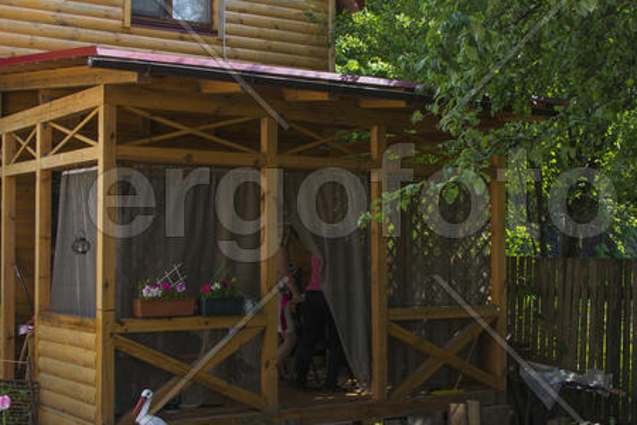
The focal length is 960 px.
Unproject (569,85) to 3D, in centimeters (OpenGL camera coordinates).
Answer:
(215, 109, -816)

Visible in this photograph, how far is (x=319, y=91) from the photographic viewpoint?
350 inches

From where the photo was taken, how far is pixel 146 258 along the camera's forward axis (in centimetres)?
924

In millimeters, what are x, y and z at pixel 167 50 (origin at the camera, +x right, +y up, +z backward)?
(-1936, 2089, -12491)

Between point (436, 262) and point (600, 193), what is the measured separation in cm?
227

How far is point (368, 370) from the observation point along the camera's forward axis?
401 inches

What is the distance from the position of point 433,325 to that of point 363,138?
2.20 meters

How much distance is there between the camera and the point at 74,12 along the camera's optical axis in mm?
11821

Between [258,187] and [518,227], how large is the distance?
546cm

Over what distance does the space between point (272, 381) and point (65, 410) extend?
1946 mm

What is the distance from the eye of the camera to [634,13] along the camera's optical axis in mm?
6494

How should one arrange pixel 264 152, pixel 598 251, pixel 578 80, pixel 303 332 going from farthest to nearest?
pixel 598 251 → pixel 303 332 → pixel 264 152 → pixel 578 80

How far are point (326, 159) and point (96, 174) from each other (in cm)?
227

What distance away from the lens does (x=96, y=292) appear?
849 centimetres

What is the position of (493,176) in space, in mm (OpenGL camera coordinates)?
(1988, 411, -10872)

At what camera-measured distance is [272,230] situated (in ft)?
30.3

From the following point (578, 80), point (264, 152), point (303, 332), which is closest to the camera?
point (578, 80)

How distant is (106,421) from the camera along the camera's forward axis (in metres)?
8.39

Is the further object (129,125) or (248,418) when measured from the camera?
(129,125)

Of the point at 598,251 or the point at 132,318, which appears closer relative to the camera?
the point at 132,318

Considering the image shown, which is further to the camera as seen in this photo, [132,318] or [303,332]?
[303,332]

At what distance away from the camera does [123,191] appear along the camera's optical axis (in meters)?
9.20

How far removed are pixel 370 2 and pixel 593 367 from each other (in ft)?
30.6
